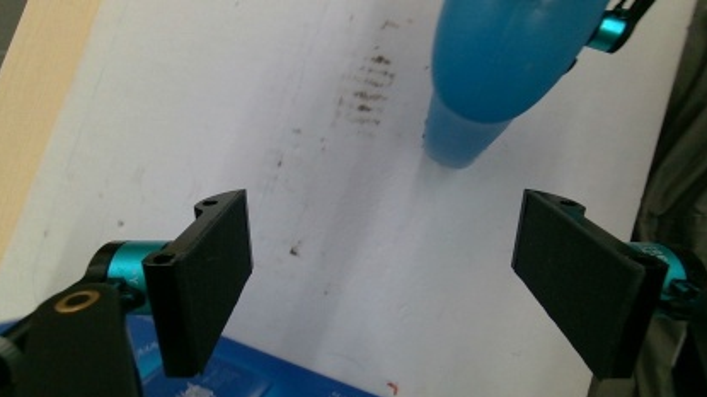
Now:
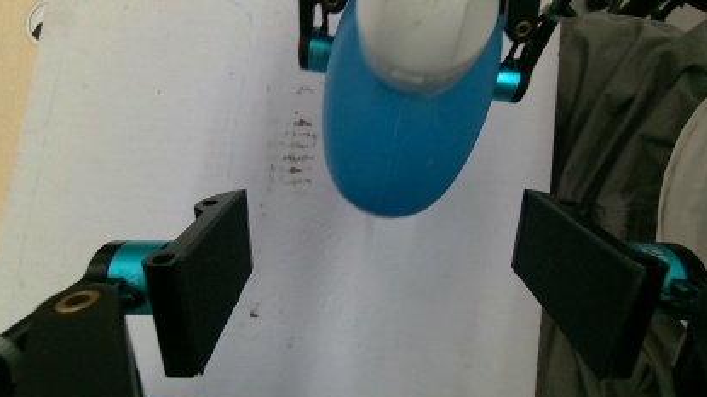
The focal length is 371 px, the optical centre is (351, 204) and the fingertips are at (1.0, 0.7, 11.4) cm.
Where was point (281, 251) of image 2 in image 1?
[335, 191]
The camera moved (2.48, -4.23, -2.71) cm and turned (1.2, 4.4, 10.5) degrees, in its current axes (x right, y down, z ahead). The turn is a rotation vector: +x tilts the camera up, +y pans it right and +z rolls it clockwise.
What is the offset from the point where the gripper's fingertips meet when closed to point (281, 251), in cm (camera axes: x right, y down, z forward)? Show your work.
Same point in image 1: (335, 191)
Lens distortion: small
Corrected for the turn = (335, 191) rotated by (-1.2, -4.4, -10.5) degrees = (305, 204)
Disparity in y = 204 - 251 = -47 px
Pixels from centre = 204 - 204 = 0 px
Depth = (focal length · move down - pixels from centre · move ahead) / disparity = (371 · (-4.23) - 0 · (-2.71)) / (-47) = (-1569.33 - 0) / (-47) = -1569.33 / (-47) = 33.4 cm
Right of the camera = (x - centre x) · depth / focal length = (281 - 351) · 33.4 / 371 = -6.3 cm
Down from the camera = (y - centre y) · depth / focal length = (251 - 204) · 33.4 / 371 = 4.2 cm
From the fingertips = (right, down, depth) - fingertips = (-6.3, 4.2, 33.4) - (1.0, 0.7, 11.4) = (-7.3, 3.5, 22.0) cm
Between the fingers? no
